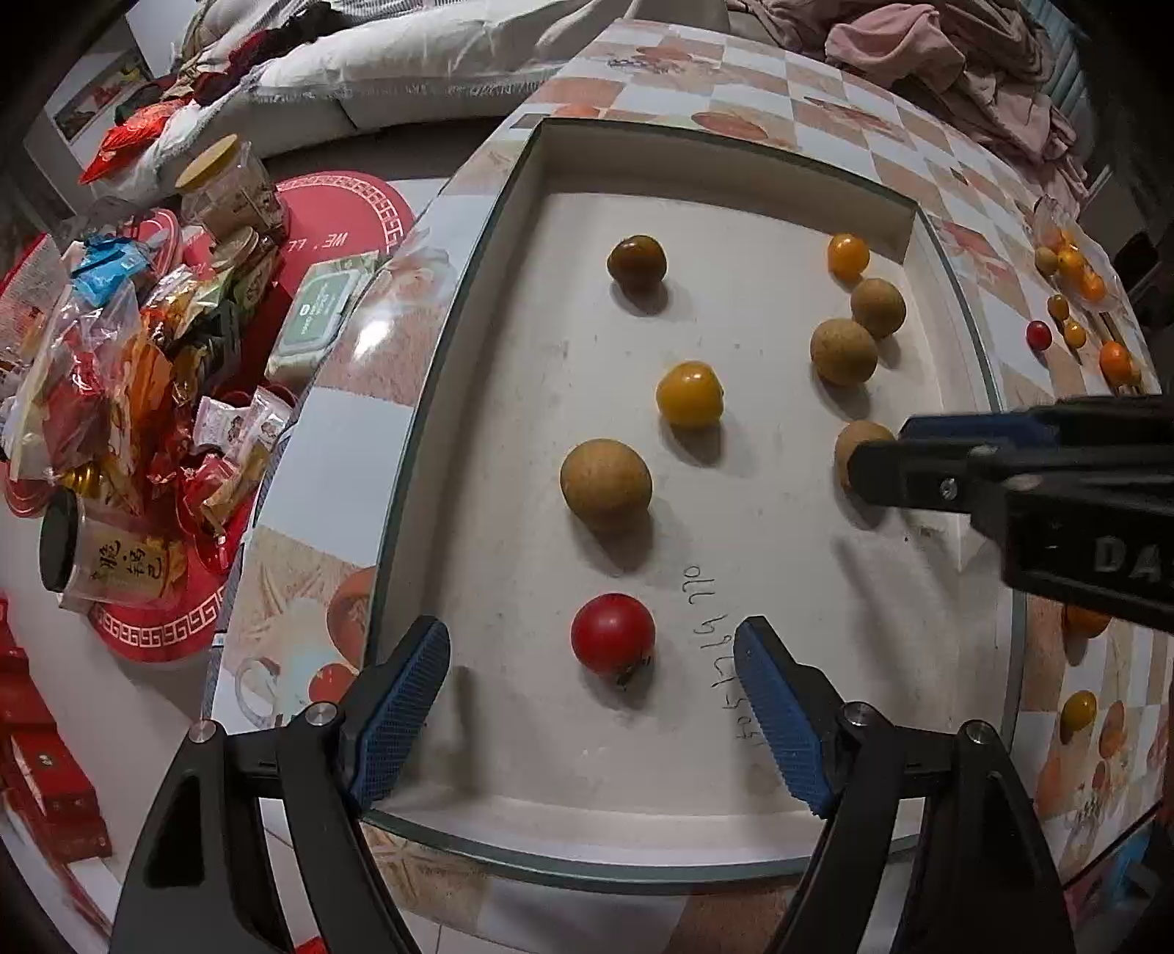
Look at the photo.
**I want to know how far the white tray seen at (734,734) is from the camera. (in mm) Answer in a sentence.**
The white tray seen at (734,734) appears at a camera distance of 122 mm.

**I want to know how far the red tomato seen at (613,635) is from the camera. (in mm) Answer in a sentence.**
The red tomato seen at (613,635) appears at a camera distance of 111 mm.

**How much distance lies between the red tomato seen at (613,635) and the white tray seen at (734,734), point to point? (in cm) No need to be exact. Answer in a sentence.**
The segment joining the red tomato seen at (613,635) and the white tray seen at (734,734) has a length of 6 cm.

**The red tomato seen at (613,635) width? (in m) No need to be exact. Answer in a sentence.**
The real width of the red tomato seen at (613,635) is roughly 0.02 m.

